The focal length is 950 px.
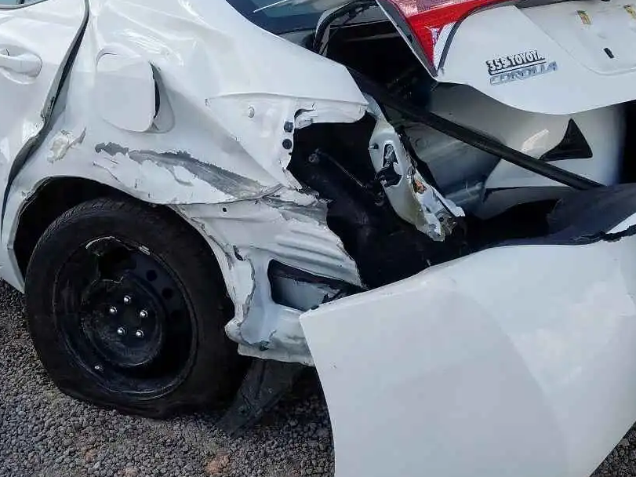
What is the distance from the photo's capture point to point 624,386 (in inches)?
87.7

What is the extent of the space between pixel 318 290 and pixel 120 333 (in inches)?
31.6

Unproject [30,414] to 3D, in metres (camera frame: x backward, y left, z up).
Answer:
(-3.07, 0.94, -0.57)

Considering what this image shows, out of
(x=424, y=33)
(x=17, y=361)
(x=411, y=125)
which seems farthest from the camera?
(x=17, y=361)

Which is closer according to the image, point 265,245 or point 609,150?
point 265,245

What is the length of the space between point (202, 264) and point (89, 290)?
514mm

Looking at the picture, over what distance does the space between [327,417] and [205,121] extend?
1.14m

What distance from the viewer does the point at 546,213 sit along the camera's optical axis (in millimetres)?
2897

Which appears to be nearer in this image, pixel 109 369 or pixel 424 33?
pixel 424 33

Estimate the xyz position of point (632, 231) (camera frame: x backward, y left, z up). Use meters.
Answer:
(-2.35, -0.76, 0.02)

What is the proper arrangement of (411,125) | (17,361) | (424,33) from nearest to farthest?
(424,33)
(411,125)
(17,361)

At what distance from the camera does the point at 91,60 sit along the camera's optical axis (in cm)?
268

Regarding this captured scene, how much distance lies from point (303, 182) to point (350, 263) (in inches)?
9.4

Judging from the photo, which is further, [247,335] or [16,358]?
[16,358]

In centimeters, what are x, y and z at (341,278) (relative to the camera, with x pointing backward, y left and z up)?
(-243, -6, -10)

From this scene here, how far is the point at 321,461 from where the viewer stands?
284 centimetres

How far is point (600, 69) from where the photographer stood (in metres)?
2.49

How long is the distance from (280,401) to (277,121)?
3.14 feet

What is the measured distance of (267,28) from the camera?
2515 mm

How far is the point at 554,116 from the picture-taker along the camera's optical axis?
2581mm

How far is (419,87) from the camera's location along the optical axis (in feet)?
8.93

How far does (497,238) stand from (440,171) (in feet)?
1.08

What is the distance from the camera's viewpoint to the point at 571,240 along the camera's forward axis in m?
2.31
